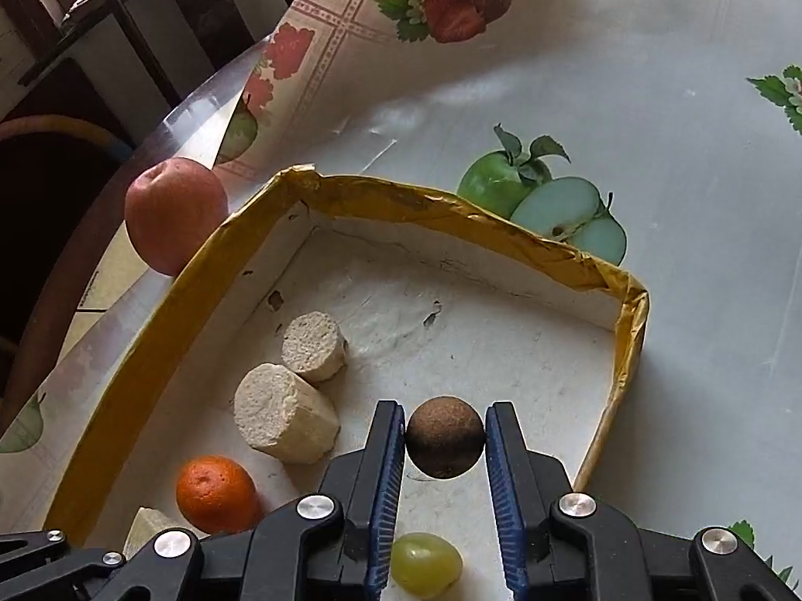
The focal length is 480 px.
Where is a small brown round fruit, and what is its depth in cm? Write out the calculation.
Location: (443, 429)
Opposite edges: (422, 471), (467, 403)
Apparent size = √((467 − 422)² + (471 − 403)²) = 82 px
Real size ≈ 2.1 cm
Distance = focal length × real size ÷ apparent size = 480 × 2.1 ÷ 82 = 12.3 cm
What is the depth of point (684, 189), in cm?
20.0
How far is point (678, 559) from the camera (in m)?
0.067
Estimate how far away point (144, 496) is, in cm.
19.7
